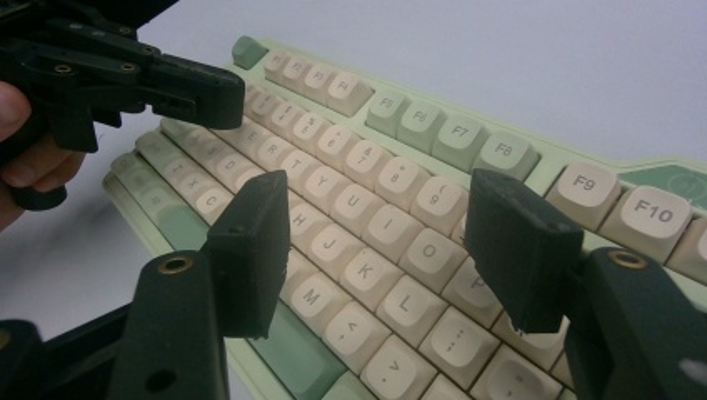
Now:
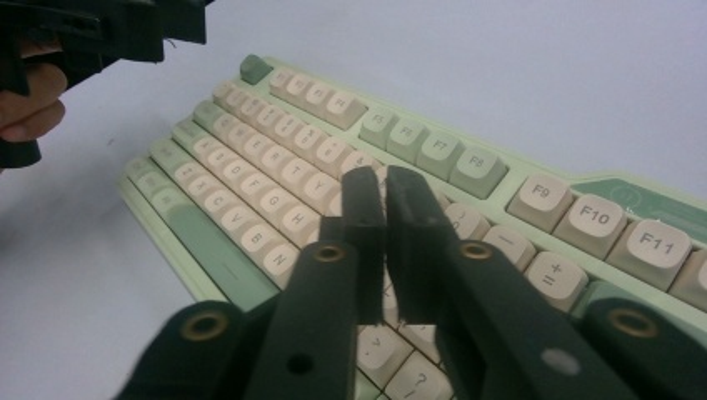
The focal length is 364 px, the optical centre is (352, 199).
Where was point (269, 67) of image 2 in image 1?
[263, 49]
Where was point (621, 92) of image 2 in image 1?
[663, 63]
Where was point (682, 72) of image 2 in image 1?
out of view
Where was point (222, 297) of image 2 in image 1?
hidden
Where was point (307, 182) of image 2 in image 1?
[309, 177]
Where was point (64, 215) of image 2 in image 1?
[53, 218]
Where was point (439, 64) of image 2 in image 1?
[451, 39]
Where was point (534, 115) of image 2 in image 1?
[562, 93]
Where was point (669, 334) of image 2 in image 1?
on the gripper
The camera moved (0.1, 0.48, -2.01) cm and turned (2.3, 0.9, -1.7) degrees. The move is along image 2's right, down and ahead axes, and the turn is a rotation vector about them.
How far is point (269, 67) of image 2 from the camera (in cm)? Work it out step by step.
In image 1: (263, 49)
Lens distortion: small
With the camera's turn undone = (263, 49) rotated by (-2.3, -0.9, 1.7) degrees = (263, 63)
Parallax in x = 263 - 269 = -6 px, too small to triangulate
Depth ≈ 25.5 cm
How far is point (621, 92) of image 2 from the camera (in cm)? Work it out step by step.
In image 1: (663, 63)
Lens distortion: small
With the camera's turn undone = (663, 63) rotated by (-2.3, -0.9, 1.7) degrees = (653, 90)
Parallax in x = 653 - 621 = 32 px
Pixels from centre = 653 - 352 = 301 px
Depth = (focal length × move right - pixels from centre × move ahead) / parallax = (364 × 0.1 - 301 × (-2.01)) / 32 = (36.4 - (-605.01)) / 32 = 641.41 / 32 = 20.0 cm
